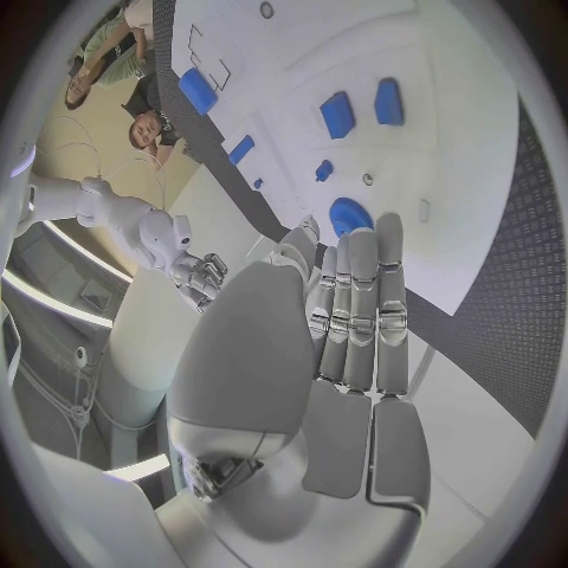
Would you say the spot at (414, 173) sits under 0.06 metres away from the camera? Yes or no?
No.
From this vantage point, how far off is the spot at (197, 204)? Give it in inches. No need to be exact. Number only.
45
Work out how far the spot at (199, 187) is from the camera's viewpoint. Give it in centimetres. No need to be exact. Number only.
112
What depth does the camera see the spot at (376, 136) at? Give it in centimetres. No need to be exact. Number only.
9
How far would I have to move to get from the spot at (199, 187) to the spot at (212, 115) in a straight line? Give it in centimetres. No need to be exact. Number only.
115
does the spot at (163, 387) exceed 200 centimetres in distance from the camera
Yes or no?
No.
